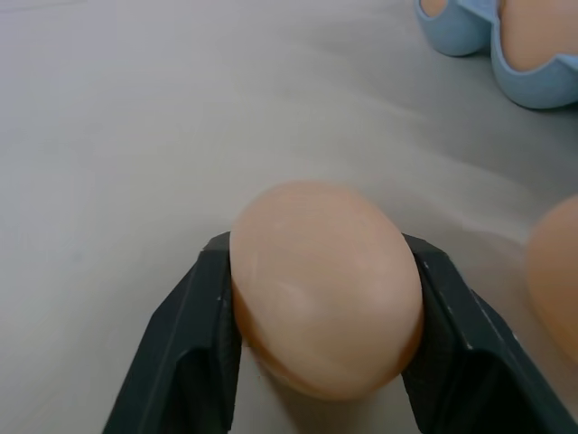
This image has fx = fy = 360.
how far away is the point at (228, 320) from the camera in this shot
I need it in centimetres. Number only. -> 6.7
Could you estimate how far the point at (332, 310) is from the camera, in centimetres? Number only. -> 6.2
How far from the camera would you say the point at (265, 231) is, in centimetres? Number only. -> 7.1
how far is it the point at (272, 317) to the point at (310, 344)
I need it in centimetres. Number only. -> 0.8
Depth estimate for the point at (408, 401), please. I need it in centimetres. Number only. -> 7.5
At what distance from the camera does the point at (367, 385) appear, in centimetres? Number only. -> 6.2
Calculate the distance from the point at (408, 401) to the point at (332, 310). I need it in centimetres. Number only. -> 3.1
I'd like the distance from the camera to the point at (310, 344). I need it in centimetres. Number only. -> 6.2
